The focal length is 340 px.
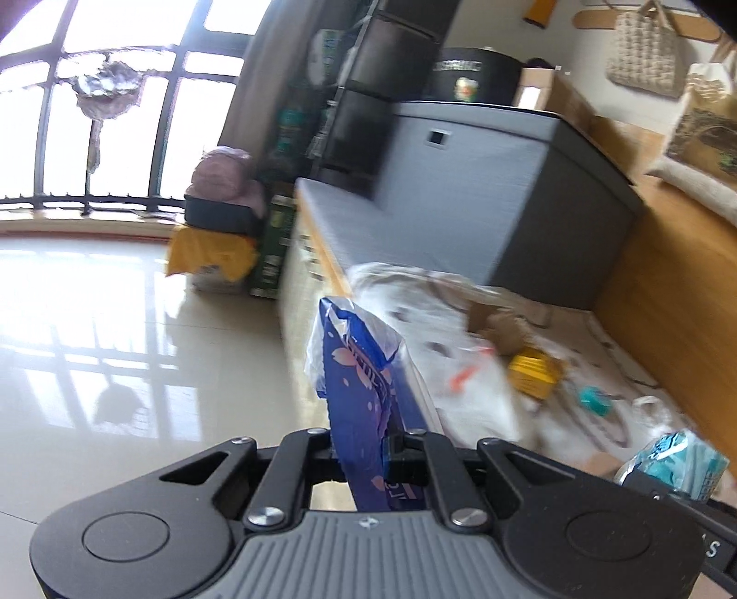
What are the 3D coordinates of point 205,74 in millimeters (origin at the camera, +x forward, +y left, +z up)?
(1186, 796, 1283)

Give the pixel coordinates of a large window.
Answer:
(115, 115)

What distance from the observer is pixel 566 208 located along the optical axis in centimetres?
51.2

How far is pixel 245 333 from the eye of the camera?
1188 mm

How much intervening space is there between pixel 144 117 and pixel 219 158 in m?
0.789

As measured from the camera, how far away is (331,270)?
23.58 inches

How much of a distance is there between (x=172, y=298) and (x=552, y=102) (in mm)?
1432

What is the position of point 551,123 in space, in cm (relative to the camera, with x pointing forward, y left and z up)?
(41.0, -29.1, 33.5)

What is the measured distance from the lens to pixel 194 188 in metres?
1.054

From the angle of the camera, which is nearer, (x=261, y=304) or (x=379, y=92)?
(x=379, y=92)

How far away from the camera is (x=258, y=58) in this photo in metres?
1.133

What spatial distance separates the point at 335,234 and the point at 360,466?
602mm

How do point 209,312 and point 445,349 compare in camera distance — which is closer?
point 445,349

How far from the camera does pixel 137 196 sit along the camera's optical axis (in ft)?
4.786

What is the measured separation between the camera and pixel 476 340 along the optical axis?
388 millimetres

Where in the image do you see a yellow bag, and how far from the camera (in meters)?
(207, 254), 1.143 meters

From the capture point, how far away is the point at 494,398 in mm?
297

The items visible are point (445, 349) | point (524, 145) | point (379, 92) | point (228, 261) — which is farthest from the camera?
point (228, 261)

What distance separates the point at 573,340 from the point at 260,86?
1586mm
